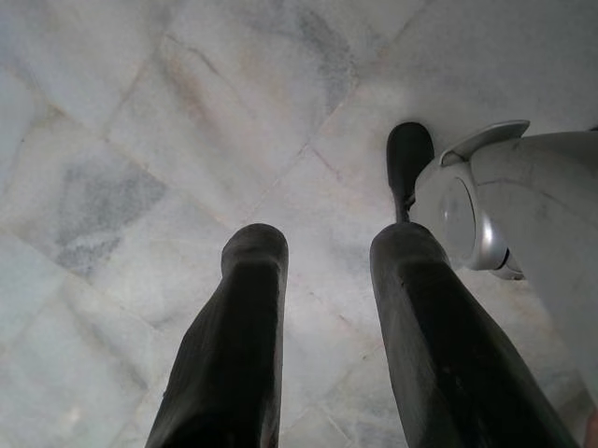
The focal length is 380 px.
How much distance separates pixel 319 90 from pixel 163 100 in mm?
233

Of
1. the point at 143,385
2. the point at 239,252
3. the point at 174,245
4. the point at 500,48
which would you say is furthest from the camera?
the point at 143,385

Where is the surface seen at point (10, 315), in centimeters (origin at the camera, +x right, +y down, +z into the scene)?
(-52.4, 16.8, 68.0)

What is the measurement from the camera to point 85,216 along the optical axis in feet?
2.05

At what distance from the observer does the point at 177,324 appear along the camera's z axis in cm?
65.6

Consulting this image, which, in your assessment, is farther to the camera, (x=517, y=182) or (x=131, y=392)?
(x=131, y=392)

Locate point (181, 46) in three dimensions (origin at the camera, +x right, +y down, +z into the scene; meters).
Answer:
(-0.174, -0.256, 0.549)

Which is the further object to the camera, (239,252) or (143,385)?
(143,385)

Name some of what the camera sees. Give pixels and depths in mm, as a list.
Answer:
- floor [140,111]: 576 mm

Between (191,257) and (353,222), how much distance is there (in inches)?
10.65

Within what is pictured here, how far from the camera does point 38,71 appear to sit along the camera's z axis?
0.57 meters

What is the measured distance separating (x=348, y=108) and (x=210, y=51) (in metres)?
0.22

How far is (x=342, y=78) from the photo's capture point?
53.9cm

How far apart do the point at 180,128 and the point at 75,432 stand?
628 millimetres

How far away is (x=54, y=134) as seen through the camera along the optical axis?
595 mm

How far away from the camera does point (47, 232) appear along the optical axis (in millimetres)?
638

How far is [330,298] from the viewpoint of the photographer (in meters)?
0.62

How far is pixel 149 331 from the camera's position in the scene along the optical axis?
2.179ft
